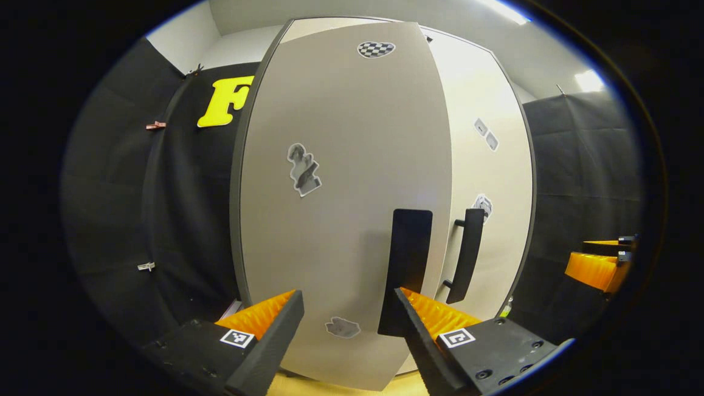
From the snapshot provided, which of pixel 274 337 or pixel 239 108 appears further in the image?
pixel 239 108

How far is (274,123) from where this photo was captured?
22.0 centimetres

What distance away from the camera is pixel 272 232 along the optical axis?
0.719ft

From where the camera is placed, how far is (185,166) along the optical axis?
594 mm

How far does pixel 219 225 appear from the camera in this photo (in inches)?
25.90

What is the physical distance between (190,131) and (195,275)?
74.0cm

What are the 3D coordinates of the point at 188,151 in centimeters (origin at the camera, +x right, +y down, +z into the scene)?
(-70.3, -23.4, 59.6)

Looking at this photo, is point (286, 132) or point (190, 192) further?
point (190, 192)

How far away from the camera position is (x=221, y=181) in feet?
2.159

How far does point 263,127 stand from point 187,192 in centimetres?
69.2

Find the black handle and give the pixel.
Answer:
(408,265)

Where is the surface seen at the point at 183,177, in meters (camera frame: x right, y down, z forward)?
(-0.718, -0.104, 0.592)

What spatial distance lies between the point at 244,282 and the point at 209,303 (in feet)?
2.554

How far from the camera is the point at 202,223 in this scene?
24.81 inches

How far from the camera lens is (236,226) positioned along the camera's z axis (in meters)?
0.236

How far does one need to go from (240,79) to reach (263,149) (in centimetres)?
83.5

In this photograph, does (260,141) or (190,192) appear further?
(190,192)

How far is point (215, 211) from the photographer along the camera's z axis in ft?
2.140
